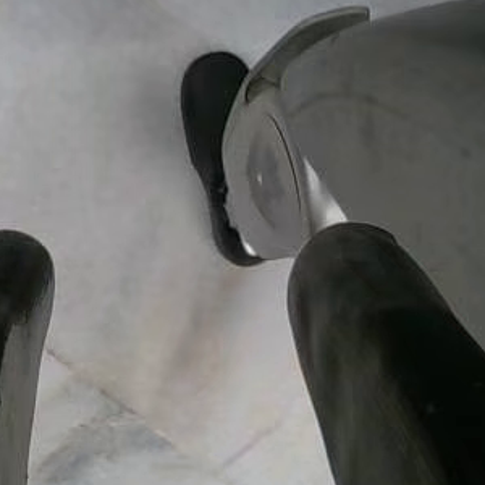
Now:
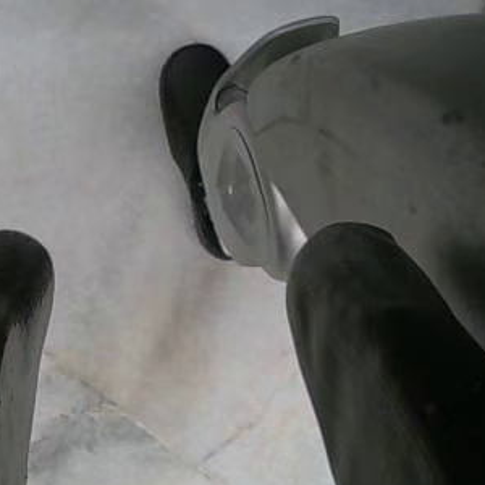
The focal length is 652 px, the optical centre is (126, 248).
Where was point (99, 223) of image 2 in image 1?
[116, 233]
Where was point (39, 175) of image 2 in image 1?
[56, 186]
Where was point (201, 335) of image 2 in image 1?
[219, 342]
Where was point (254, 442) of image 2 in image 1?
[274, 447]
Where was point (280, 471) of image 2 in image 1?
[300, 476]
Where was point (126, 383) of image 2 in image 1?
[146, 392]
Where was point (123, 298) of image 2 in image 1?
[141, 306]
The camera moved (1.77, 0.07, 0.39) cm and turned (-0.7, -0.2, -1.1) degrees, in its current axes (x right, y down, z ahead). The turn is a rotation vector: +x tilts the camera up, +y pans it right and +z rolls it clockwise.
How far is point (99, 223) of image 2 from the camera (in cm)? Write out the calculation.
Match in image 1: (116, 233)
Lens distortion: small
Corrected for the turn = (116, 233) rotated by (0.7, 0.2, 1.1) degrees = (119, 225)
Parallax in x = 119 - 99 = 20 px
Pixels from centre = 119 - 126 = -7 px
Depth = (focal length * move right - pixels from centre * move ahead) / parallax = (652 * 1.77 - (-7) * 0.39) / 20 = (1154.04 - (-2.73)) / 20 = 1156.77 / 20 = 57.8 cm
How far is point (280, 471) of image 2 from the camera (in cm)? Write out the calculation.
Match in image 1: (300, 476)
Lens distortion: small
Corrected for the turn = (300, 476) rotated by (0.7, 0.2, 1.1) degrees = (297, 471)
Parallax in x = 297 - 280 = 17 px
Pixels from centre = 297 - 126 = 171 px
Depth = (focal length * move right - pixels from centre * move ahead) / parallax = (652 * 1.77 - 171 * 0.39) / 17 = (1154.04 - 66.69) / 17 = 1087.35 / 17 = 64.0 cm
